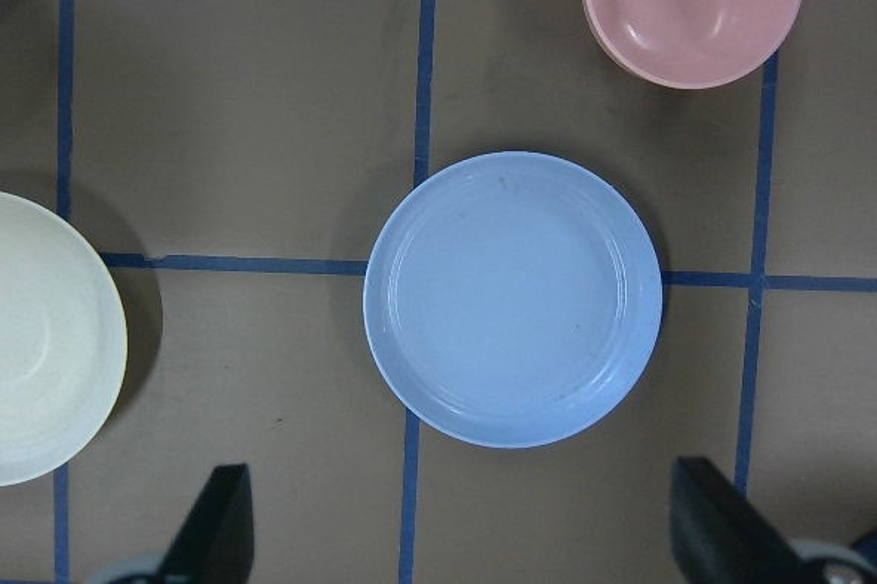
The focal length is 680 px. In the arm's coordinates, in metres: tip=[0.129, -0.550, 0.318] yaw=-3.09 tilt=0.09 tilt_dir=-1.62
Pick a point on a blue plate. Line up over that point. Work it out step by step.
Blue plate: pixel (513, 295)
Spot straight below the gripper: (421, 308)
Error right in the picture ≈ 0.064 m
Error up in the picture ≈ 0.008 m
Picture right, in the arm's axes = (cos(yaw), sin(yaw)) = (cos(-3.09), sin(-3.09)) = (-0.999, -0.052)
Picture up, in the arm's axes = (-sin(yaw), cos(yaw)) = (0.052, -0.999)
Move = error right · picture right + error up · picture up = 0.064 · (-0.999, -0.052) + 0.008 · (0.052, -0.999) = (-0.064, -0.011) m
New position = tip + move = (0.129, -0.550) + (-0.064, -0.011) = (0.065, -0.561) m
Length of the move = √((-0.064)² + (-0.011)²) = 0.065 m
Lined up before moving (within 0.02 m)? 0.065 ≥ 0.02, so no
